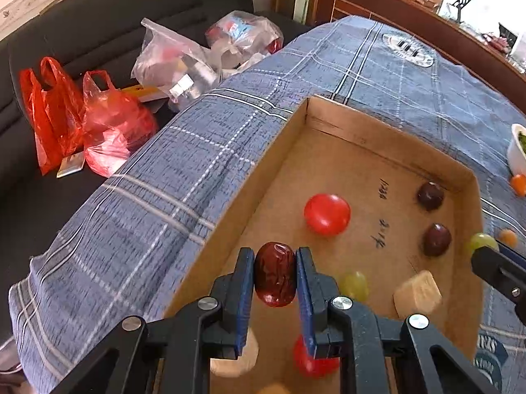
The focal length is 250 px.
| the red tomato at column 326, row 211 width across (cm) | 3.5 |
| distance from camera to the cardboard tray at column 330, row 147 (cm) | 25.0 |
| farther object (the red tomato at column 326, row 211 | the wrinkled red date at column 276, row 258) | red tomato |
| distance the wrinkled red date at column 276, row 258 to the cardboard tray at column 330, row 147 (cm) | 16.7 |
